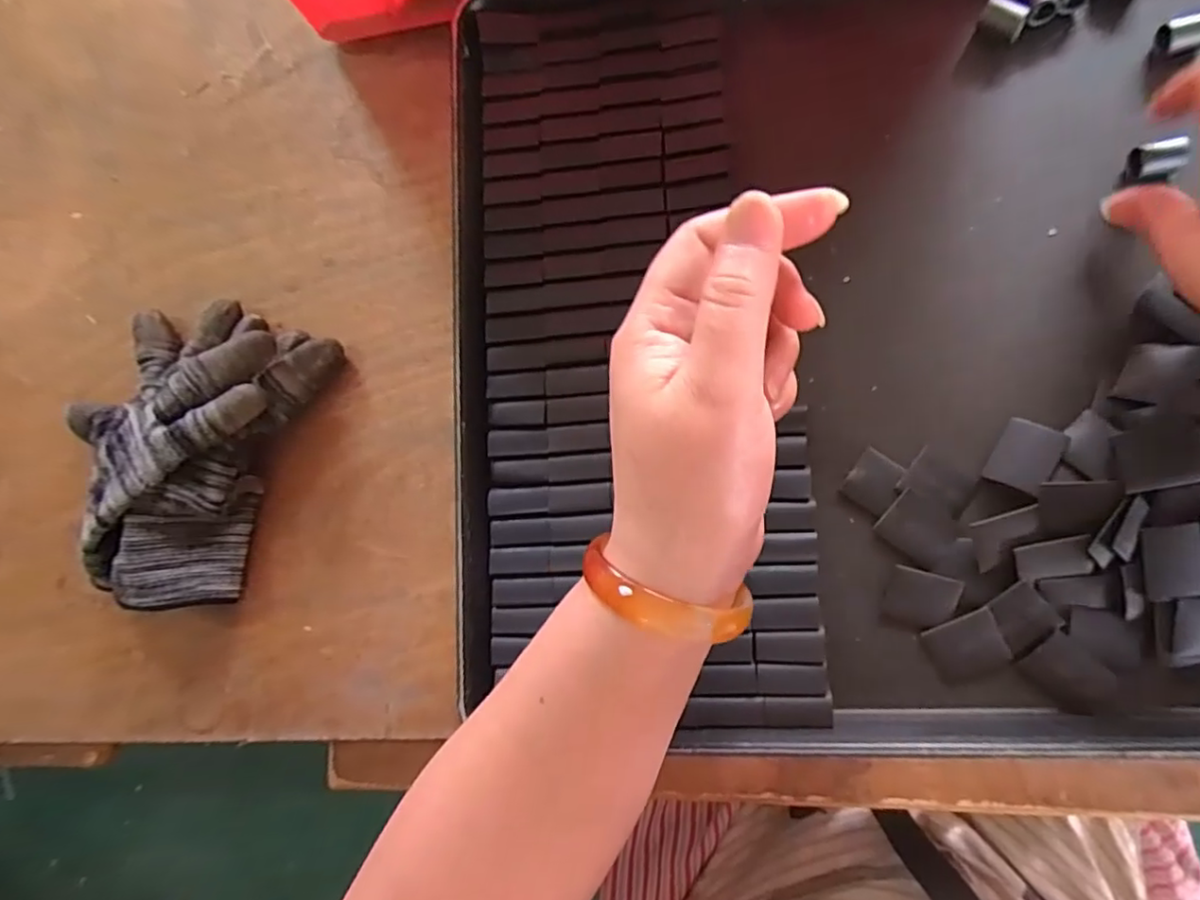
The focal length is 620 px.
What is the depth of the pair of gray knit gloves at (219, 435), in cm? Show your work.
Opposite edges: (254, 314), (121, 607)
Real size ≈ 17.4 cm
Size in pixels = sqrt((254 - 121)^2 + (607 - 314)^2) = 322 px
Depth = focal length * real size / size in pixels = 620 * 17.4 / 322 = 33.5 cm
